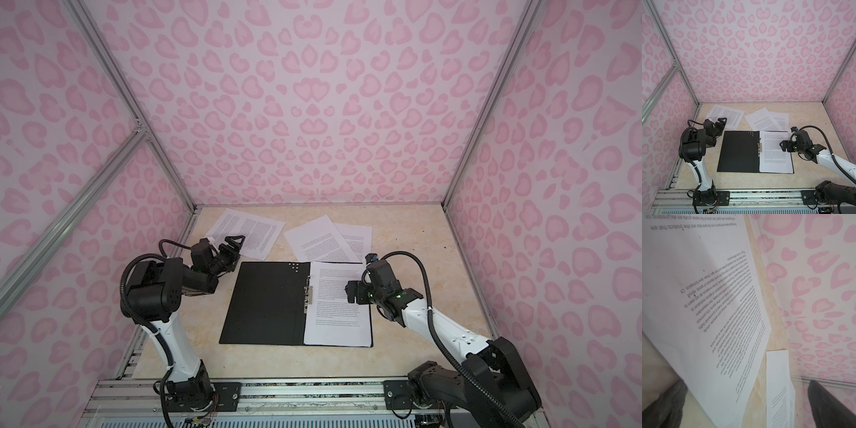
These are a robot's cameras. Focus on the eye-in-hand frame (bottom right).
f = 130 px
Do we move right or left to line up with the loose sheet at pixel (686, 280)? Left.
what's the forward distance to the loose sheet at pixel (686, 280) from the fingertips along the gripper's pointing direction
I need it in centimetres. About 4.8cm.
